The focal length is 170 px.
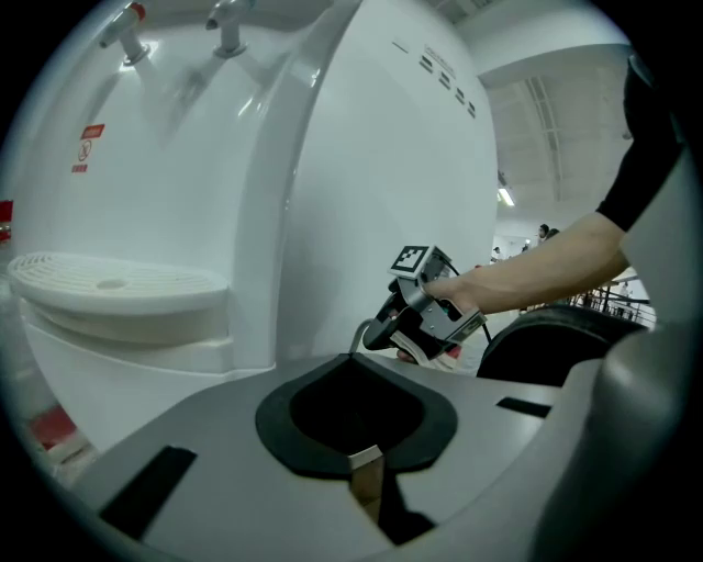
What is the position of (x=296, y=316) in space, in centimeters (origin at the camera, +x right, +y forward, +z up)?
(-13.4, 39.4, -9.4)

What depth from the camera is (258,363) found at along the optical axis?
0.327ft

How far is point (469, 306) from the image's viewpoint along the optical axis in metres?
0.19

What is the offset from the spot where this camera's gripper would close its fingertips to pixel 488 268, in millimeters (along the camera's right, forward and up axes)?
(183, 82, 68)

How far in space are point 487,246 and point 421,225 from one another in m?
0.65

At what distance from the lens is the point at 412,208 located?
0.48 m

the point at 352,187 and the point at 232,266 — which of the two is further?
the point at 352,187

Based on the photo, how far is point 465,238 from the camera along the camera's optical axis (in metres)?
0.66

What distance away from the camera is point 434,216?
53.6cm

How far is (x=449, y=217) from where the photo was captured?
58.0 centimetres

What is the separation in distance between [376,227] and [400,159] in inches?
9.19

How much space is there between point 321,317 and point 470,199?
828mm

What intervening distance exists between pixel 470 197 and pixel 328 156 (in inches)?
27.23

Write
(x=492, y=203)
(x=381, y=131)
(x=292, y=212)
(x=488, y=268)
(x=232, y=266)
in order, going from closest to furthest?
1. (x=232, y=266)
2. (x=488, y=268)
3. (x=292, y=212)
4. (x=381, y=131)
5. (x=492, y=203)

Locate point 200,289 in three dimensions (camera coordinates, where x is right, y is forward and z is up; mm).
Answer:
(-79, 70, -6)

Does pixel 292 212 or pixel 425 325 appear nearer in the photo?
pixel 425 325

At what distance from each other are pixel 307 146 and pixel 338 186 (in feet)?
0.39

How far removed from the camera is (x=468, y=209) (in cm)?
64.0

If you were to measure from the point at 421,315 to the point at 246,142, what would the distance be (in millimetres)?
261

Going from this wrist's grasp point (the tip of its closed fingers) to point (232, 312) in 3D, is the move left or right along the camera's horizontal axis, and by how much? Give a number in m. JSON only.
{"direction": "left", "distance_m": 0.078}

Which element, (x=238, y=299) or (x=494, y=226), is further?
(x=494, y=226)

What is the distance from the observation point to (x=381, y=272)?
48.0cm

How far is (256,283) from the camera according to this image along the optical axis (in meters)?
0.09

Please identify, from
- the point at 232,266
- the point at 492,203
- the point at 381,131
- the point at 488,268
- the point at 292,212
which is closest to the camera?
the point at 232,266

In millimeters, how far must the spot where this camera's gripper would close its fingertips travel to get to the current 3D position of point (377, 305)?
399

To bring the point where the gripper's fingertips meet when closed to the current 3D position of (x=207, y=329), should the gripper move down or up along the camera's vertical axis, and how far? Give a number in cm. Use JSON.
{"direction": "up", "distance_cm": 2.4}

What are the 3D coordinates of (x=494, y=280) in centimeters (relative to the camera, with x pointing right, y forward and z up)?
(18.9, 17.7, -0.2)
